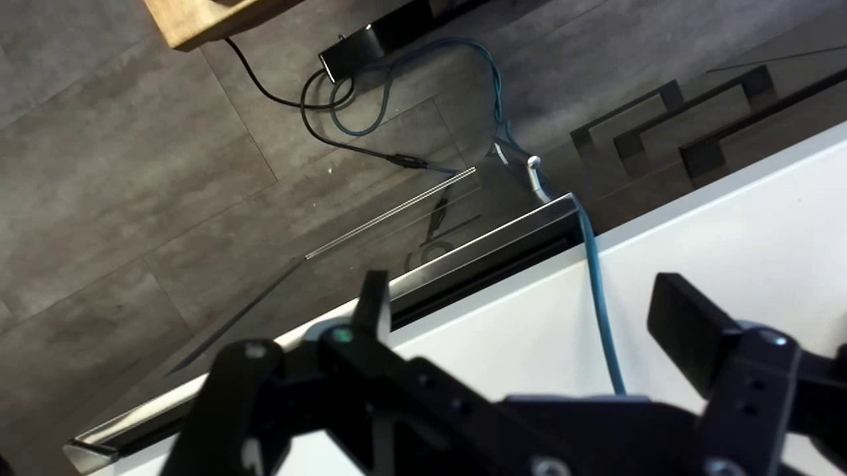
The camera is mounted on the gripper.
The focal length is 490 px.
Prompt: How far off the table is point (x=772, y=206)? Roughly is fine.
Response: 0 cm

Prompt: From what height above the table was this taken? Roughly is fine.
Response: 38 cm

